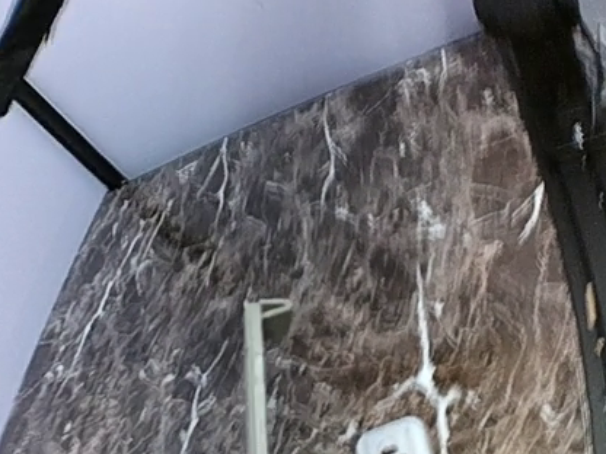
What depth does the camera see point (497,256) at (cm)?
37.4 cm
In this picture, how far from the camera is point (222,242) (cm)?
57.8 cm
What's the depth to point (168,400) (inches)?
18.1 in
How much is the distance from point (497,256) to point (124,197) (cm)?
63.7 cm
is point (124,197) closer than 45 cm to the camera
no
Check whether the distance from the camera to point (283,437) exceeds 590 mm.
no
